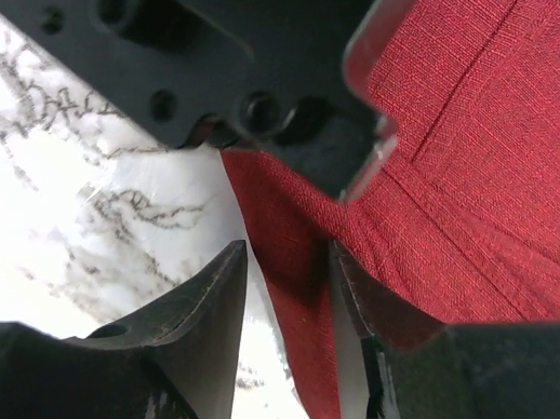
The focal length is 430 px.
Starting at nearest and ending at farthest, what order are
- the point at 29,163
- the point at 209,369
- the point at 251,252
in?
the point at 209,369, the point at 29,163, the point at 251,252

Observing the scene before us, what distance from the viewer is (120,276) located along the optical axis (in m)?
0.15

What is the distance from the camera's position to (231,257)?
12.7cm

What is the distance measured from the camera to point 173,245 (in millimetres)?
154

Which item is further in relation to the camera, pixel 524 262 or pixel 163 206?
pixel 524 262

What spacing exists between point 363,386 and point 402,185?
0.11 metres

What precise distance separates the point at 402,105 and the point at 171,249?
0.324 feet

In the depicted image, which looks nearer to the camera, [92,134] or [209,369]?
[209,369]

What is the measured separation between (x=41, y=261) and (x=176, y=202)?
0.161 ft

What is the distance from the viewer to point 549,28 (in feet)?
0.50

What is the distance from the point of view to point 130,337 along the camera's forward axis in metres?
0.07

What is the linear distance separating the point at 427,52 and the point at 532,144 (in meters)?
0.06

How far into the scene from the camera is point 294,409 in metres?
0.18

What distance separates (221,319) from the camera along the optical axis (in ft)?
0.34

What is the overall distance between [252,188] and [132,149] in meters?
0.04

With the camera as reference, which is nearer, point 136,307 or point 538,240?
point 136,307

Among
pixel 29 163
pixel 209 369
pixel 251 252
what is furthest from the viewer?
pixel 251 252

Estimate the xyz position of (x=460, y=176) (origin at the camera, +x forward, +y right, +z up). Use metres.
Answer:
(0.164, 0.071, 0.013)

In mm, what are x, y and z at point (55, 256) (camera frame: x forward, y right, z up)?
(148, -76, -16)

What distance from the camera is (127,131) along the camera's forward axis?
5.58 inches

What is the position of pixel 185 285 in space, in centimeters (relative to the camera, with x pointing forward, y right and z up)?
(10.5, -2.3, -1.8)

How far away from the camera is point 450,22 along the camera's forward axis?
0.15 m
